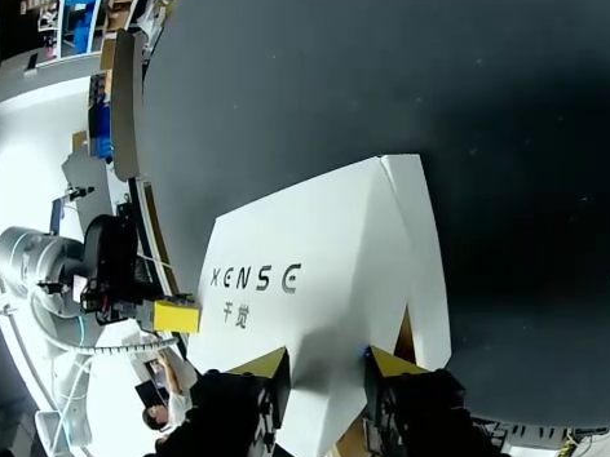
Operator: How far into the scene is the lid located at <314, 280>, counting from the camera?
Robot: Estimated at 116 millimeters.
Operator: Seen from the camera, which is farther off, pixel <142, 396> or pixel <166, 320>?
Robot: Pixel <142, 396> is deeper.
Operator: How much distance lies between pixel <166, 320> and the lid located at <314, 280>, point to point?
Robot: Estimated: 156 millimeters.
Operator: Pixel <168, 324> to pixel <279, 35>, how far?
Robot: Somewhere around 275 millimeters.
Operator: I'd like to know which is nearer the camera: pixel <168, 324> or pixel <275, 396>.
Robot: It's pixel <275, 396>.
